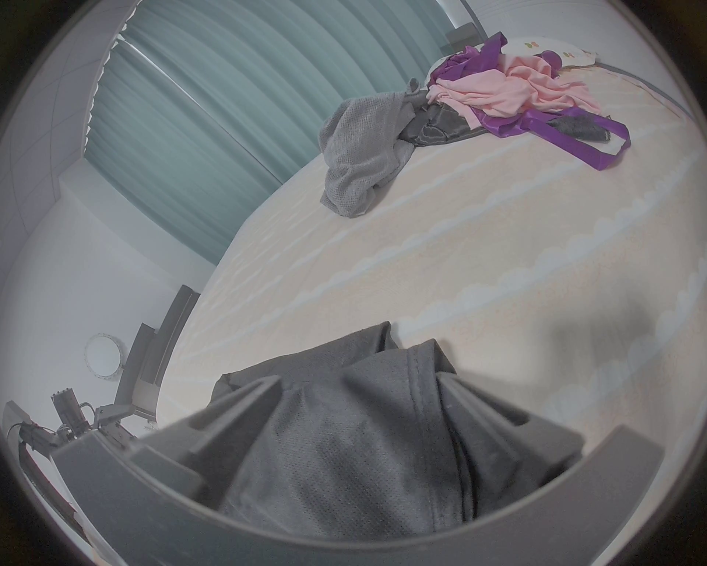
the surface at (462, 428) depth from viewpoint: 6.5 cm.
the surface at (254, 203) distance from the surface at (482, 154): 187.2 cm.
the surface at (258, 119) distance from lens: 101.6 cm.
